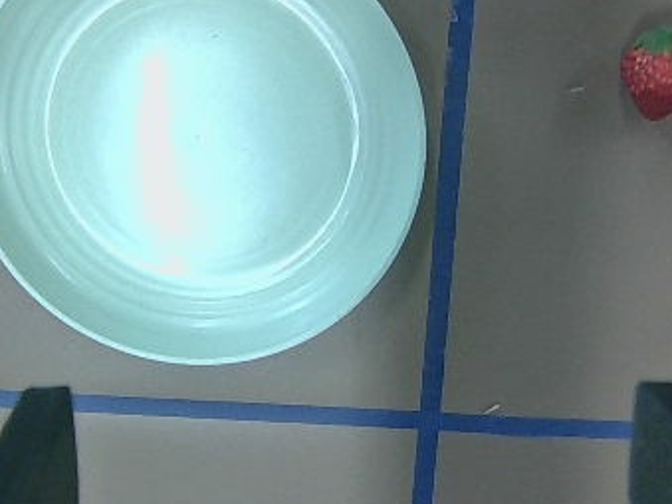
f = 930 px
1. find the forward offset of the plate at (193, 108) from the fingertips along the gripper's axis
Looks like 25.2 cm.
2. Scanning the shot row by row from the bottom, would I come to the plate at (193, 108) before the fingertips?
No.
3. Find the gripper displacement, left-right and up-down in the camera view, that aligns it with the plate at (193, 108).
Roughly 5.7 cm to the left and 1.8 cm up.
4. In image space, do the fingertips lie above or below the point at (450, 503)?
The fingertips appear above the point at (450, 503) in the 2D image.
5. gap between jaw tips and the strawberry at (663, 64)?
26.1 cm.
